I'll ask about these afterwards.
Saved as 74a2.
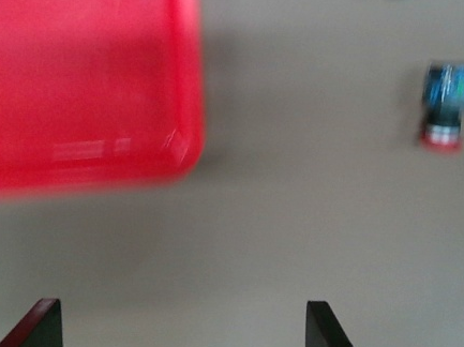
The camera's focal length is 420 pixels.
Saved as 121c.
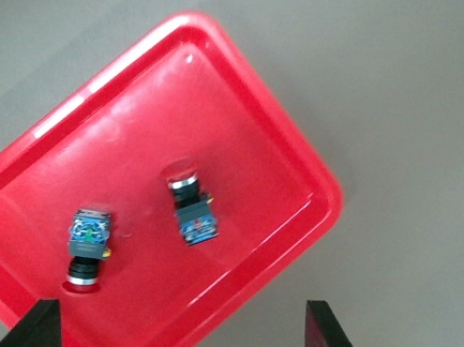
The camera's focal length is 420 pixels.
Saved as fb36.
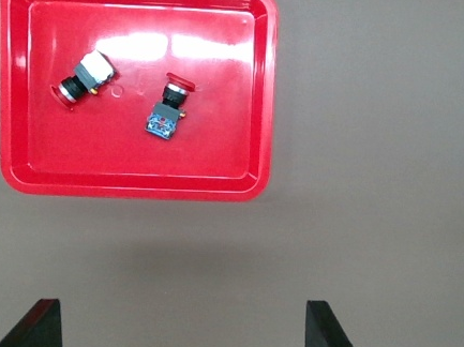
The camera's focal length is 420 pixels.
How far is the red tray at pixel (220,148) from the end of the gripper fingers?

38.6 centimetres

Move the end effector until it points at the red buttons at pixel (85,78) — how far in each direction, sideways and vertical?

Left: 14.2 centimetres / up: 12.1 centimetres

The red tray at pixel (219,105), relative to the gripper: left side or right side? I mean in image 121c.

Right

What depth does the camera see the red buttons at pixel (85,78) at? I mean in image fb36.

49.8 centimetres

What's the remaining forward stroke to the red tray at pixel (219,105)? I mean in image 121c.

26.8 centimetres

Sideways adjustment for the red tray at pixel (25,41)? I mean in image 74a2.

Left: 13.8 centimetres

